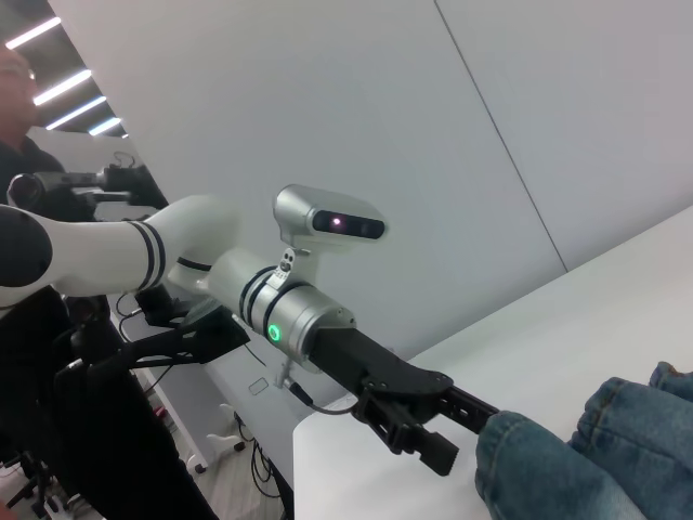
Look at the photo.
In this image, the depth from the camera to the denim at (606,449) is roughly 40.1 cm.
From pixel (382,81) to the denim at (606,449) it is 49.3 cm.
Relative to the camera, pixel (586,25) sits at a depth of 76.1 cm.
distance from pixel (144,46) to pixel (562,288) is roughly 54.4 cm
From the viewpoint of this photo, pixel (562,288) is 75.9 cm away.
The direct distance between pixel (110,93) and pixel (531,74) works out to 47.9 cm.
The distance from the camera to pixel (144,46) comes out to 73.1 cm.
